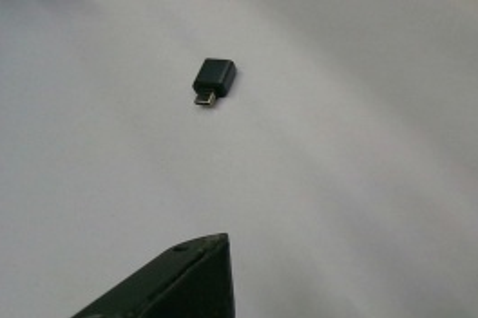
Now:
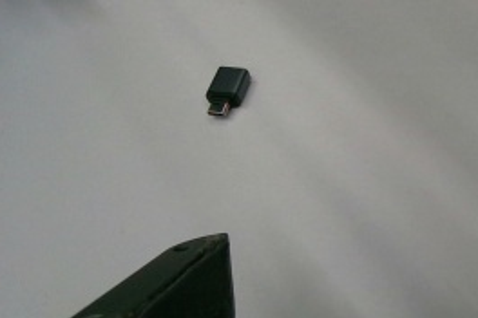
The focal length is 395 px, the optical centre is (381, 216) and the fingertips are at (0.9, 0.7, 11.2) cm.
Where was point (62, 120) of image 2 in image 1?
[54, 113]
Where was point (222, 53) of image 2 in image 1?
[209, 46]
